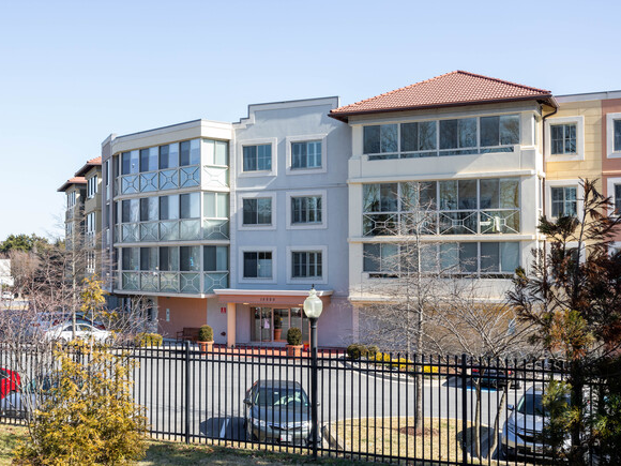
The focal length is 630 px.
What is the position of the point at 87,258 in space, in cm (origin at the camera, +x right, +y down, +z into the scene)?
(-1427, 164, 4023)

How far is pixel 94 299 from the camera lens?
984 centimetres

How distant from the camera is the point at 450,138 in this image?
28878 millimetres

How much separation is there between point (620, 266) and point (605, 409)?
1.97 metres

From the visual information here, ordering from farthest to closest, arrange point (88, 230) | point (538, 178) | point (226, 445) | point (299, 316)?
1. point (88, 230)
2. point (299, 316)
3. point (538, 178)
4. point (226, 445)

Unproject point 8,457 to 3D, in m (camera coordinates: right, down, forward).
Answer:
(-5.23, 3.89, 10.87)

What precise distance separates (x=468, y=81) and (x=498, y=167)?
482 cm

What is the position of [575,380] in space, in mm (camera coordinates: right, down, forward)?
(3731, 2081, 8987)

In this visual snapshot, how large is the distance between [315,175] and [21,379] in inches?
882

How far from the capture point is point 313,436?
11.1m

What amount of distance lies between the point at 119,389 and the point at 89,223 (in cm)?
3979

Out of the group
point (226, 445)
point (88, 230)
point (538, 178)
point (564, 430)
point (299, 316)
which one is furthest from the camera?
point (88, 230)

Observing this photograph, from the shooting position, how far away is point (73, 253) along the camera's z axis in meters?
34.9

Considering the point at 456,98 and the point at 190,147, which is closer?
the point at 456,98

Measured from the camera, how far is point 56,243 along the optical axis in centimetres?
4417

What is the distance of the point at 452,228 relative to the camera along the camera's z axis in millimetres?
28440

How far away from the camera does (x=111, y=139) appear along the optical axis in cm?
3867

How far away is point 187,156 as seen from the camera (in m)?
34.1

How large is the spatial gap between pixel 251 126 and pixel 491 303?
15538 millimetres

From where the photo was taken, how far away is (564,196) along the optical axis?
28967mm

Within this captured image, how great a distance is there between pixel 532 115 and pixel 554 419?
21.2 metres

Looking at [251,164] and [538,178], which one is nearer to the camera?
[538,178]

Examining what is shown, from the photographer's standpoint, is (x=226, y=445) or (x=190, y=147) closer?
(x=226, y=445)
